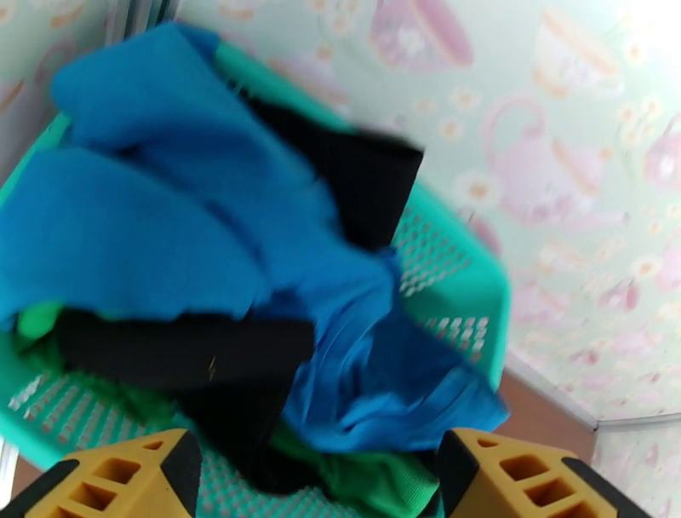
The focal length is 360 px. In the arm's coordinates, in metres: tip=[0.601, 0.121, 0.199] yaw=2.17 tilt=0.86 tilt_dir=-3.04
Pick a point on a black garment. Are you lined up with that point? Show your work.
Black garment: at (184, 349)
Going straight down, the gripper lands at: (211, 391)
Gap right in the image ≈ -0.029 m
Gap up in the image ≈ 0.027 m
Image right, in the arm's axes = (cos(yaw), sin(yaw)) = (cos(2.17), sin(2.17)) = (-0.564, 0.826)
Image up, in the arm's axes = (-sin(yaw), cos(yaw)) = (-0.826, -0.564)
Move = gap right * image right + gap up * image up = -0.029 * (-0.564, 0.826) + 0.027 * (-0.826, -0.564) = (-0.006, -0.039) m
Goal = tip + move = (0.601, 0.121) + (-0.006, -0.039) = (0.595, 0.082) m
Distance to move = sqrt((-0.006)^2 + (-0.039)^2) = 0.039 m
Lined up (within 0.02 m)? 0.039 >= 0.02, so no
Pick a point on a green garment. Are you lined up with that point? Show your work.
Green garment: at (384, 476)
Going straight down, the gripper lands at: (211, 391)
Gap right in the image ≈ 0.111 m
Gap up in the image ≈ -0.064 m
Image right, in the arm's axes = (cos(yaw), sin(yaw)) = (cos(2.17), sin(2.17)) = (-0.564, 0.826)
Image up, in the arm's axes = (-sin(yaw), cos(yaw)) = (-0.826, -0.564)
Move = gap right * image right + gap up * image up = 0.111 * (-0.564, 0.826) + (-0.064) * (-0.826, -0.564) = (-0.010, 0.128) m
Goal = tip + move = (0.601, 0.121) + (-0.010, 0.128) = (0.591, 0.249) m
Distance to move = sqrt((-0.010)^2 + 0.128^2) = 0.128 m
Lined up (within 0.02 m)? 0.128 >= 0.02, so no
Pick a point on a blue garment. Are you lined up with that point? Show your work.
Blue garment: at (169, 213)
Going straight down, the gripper lands at: (211, 391)
Gap right in the image ≈ -0.044 m
Gap up in the image ≈ 0.080 m
Image right, in the arm's axes = (cos(yaw), sin(yaw)) = (cos(2.17), sin(2.17)) = (-0.564, 0.826)
Image up, in the arm's axes = (-sin(yaw), cos(yaw)) = (-0.826, -0.564)
Move = gap right * image right + gap up * image up = -0.044 * (-0.564, 0.826) + 0.080 * (-0.826, -0.564) = (-0.041, -0.081) m
Goal = tip + move = (0.601, 0.121) + (-0.041, -0.081) = (0.560, 0.040) m
Distance to move = sqrt((-0.041)^2 + (-0.081)^2) = 0.091 m
Lined up (within 0.02 m)? 0.091 >= 0.02, so no
